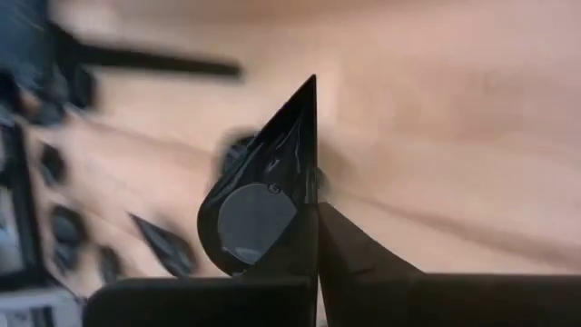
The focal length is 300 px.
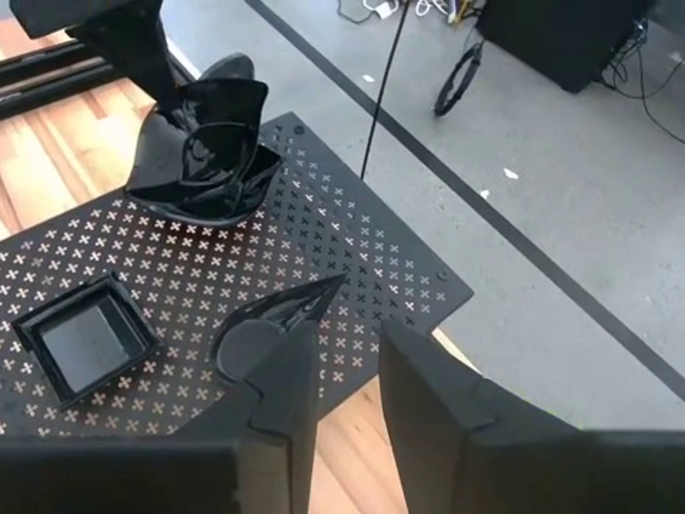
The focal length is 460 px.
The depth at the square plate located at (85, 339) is 25.9 cm.
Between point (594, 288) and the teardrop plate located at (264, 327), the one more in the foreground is the teardrop plate located at (264, 327).
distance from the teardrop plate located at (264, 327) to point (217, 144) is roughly 12.7 cm
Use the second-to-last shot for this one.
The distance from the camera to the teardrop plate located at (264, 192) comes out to 12.9 cm.
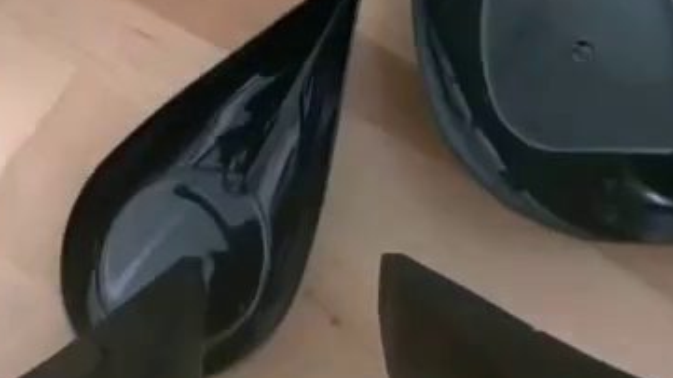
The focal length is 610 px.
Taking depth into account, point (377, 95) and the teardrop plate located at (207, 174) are 4.6 cm apart.
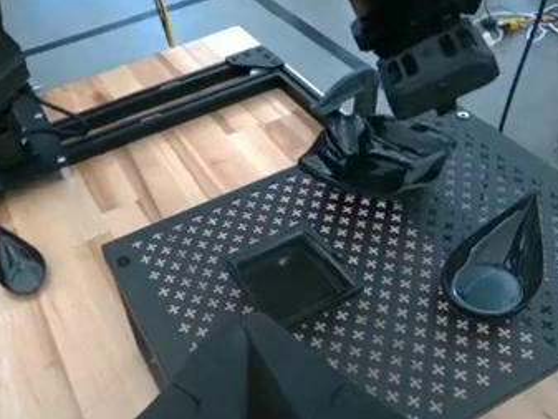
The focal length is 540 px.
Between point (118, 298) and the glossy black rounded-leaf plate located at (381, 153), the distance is 27.8 cm.
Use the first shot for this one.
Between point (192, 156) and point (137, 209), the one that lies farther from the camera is point (137, 209).
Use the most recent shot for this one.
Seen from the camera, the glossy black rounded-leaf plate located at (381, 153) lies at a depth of 39.5 cm.
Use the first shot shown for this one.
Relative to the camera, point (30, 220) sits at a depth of 55.7 cm.
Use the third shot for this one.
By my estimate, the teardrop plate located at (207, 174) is 12.3 cm from the camera.
